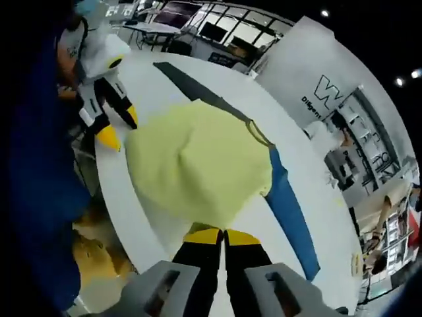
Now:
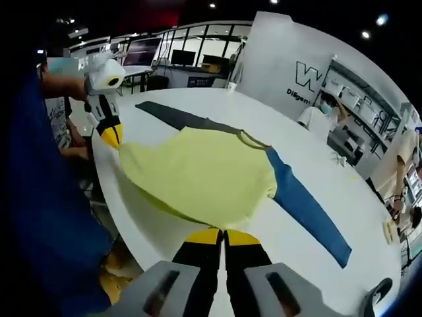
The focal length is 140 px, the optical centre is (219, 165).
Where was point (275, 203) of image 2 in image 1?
[265, 201]
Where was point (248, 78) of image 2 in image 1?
[270, 73]
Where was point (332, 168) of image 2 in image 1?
[323, 186]
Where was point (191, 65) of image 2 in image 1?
[218, 42]
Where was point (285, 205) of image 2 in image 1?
[273, 206]
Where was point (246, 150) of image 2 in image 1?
[251, 141]
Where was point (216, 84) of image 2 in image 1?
[237, 68]
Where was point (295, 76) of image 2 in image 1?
[315, 88]
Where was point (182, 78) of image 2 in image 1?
[206, 52]
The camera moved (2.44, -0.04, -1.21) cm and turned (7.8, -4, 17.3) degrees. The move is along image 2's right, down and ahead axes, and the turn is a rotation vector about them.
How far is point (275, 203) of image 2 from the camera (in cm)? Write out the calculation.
Match in image 1: (265, 201)
Lens distortion: too large to triangulate
Depth ≈ 29.9 cm
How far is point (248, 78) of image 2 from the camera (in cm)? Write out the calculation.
Match in image 1: (270, 73)
Lens distortion: too large to triangulate
Depth ≈ 248.0 cm
